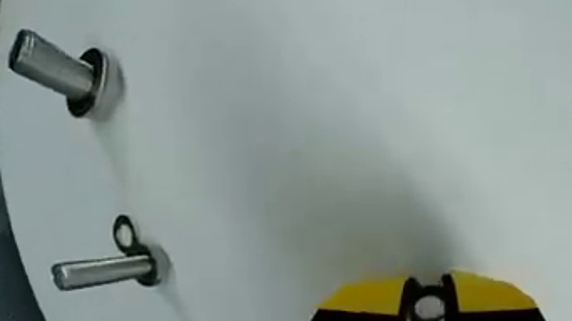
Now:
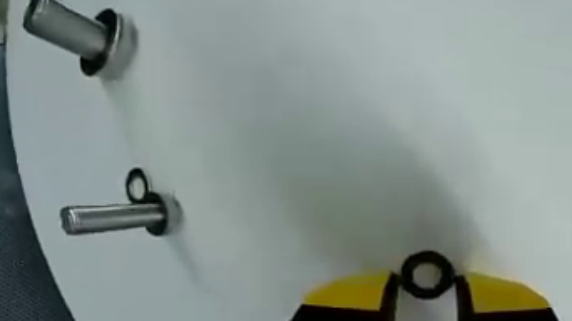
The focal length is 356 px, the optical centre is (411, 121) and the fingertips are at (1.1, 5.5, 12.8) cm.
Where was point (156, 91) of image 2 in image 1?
[145, 131]
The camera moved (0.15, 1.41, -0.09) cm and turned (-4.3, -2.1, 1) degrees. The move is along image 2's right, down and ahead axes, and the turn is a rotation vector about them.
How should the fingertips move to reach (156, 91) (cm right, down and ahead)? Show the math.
Same point in image 1: (145, 131)
Lens distortion: too large to triangulate
Depth by eye ≈ 14.0 cm
Right of the camera ≈ -12.4 cm
Down from the camera ≈ -1.5 cm
From the fingertips = (right, down, depth) - fingertips = (-12.4, -1.5, 14.0) - (1.1, 5.5, 12.8) = (-13.5, -7.0, 1.2) cm
If I closed now, would that point be between the fingertips? no
